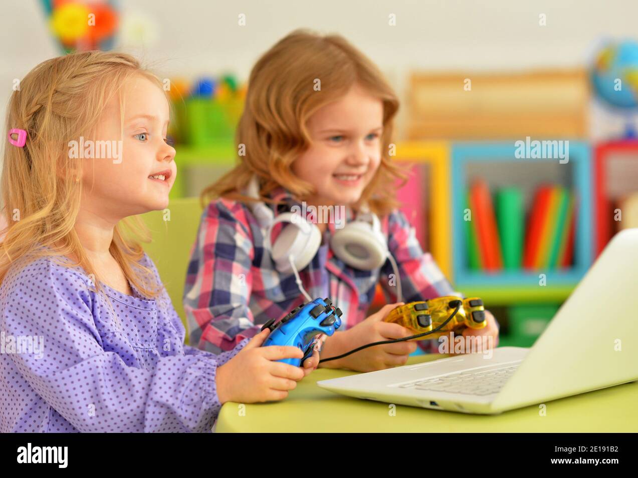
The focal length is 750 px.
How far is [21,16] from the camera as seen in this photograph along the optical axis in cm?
275

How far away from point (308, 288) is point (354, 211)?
0.57ft

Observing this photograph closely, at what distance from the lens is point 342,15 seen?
9.38 ft

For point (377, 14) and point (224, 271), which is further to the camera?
point (377, 14)

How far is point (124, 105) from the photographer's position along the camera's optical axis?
34.3 inches

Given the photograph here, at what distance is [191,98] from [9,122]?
5.62 feet

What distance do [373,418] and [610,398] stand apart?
0.24 metres

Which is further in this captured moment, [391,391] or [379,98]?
[379,98]

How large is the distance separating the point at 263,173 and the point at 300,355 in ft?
1.94

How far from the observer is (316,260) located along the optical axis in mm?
1246

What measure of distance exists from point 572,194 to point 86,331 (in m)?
2.25

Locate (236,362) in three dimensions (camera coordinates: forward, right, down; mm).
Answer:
(751, -82, 124)

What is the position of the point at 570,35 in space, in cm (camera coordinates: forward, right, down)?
(292, 98, -79)

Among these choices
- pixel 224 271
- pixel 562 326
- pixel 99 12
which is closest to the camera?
pixel 562 326

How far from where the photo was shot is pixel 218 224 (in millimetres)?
1192

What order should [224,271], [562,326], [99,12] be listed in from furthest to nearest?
[99,12] → [224,271] → [562,326]

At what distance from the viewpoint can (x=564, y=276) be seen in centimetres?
265

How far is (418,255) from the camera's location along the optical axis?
1342 millimetres

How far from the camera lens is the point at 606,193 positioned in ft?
9.95

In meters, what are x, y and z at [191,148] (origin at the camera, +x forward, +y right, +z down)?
(2.61, -0.44, -0.32)

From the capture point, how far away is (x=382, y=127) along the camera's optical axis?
138 cm

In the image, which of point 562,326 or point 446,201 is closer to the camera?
point 562,326

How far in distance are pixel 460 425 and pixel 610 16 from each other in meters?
2.73
